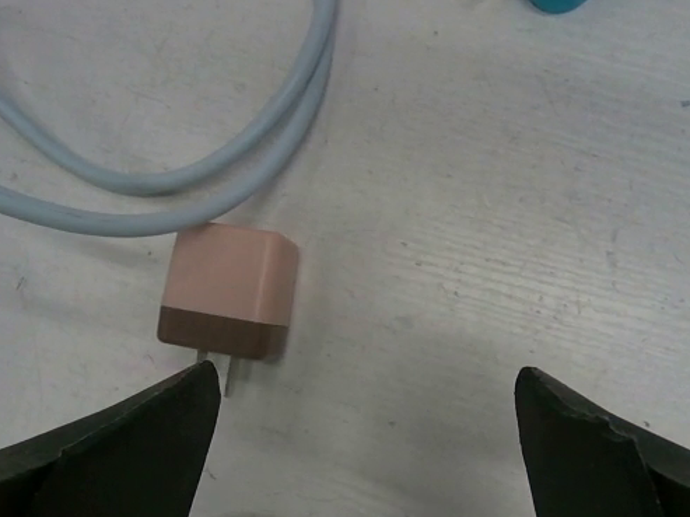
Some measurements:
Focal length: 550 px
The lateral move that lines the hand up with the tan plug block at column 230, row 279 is 49 millimetres left.
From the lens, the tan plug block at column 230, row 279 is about 190 millimetres away.
